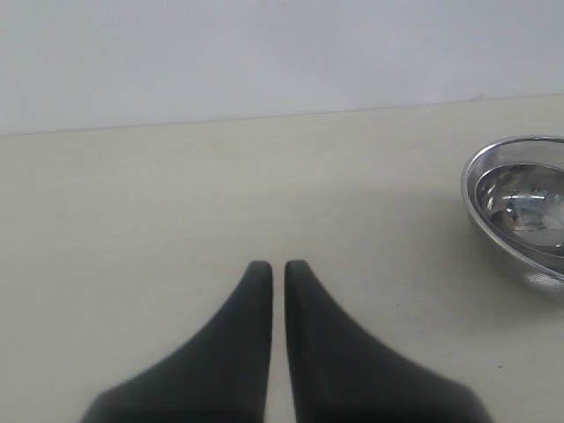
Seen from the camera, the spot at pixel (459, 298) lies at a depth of forty-five centimetres.
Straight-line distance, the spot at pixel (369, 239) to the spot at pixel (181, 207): twenty-four centimetres.
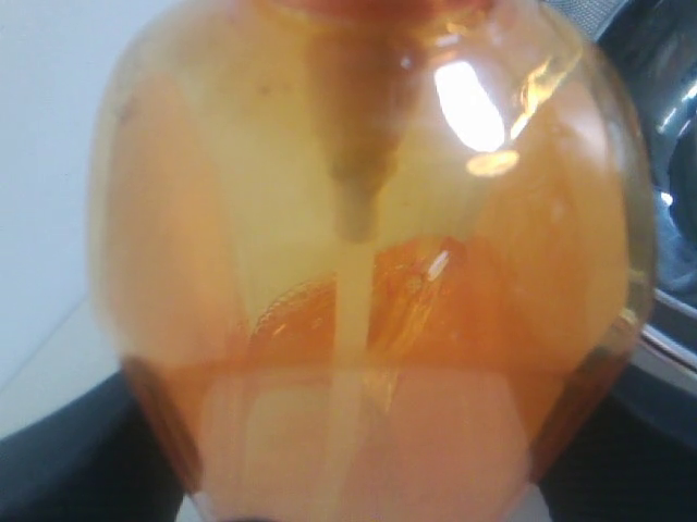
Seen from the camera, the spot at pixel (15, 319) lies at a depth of forty-six centimetres.
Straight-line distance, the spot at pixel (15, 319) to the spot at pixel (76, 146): seventeen centimetres.
